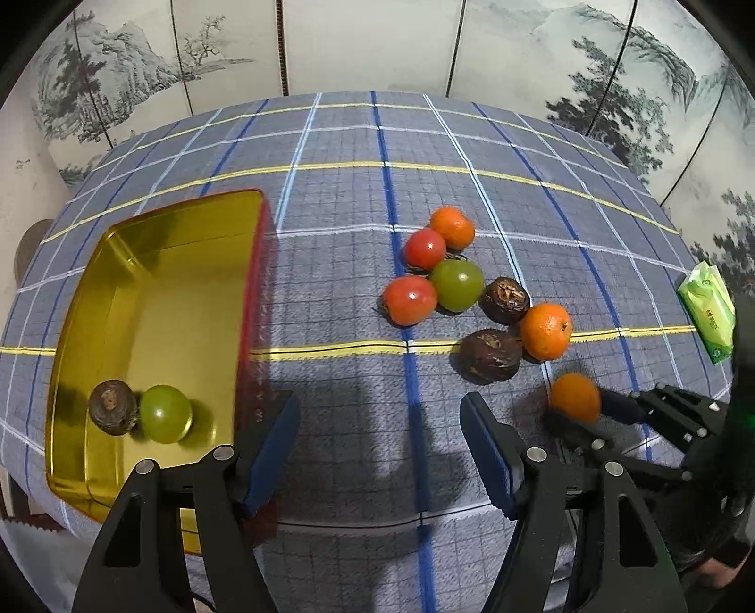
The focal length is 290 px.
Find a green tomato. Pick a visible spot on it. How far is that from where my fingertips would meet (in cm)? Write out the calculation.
Where the fingertips would meet: pixel (378, 394), depth ≈ 13.1 cm
Green tomato: pixel (457, 282), depth ≈ 18.1 cm
Ahead = object depth - fingertip depth = 18.1 - 13.1 = 5.0 cm
Right of the fingertips ≈ 5.1 cm
Down from the fingertips ≈ -5.8 cm
Straight-line distance = √(ahead² + right² + down²) = √(5.0² + 5.1² + (-5.8)²) = 9.2 cm
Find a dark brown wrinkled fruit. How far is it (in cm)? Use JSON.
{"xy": [504, 301], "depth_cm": 19.0}
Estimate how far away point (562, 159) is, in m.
0.371
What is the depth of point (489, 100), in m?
0.665
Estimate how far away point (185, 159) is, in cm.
30.7
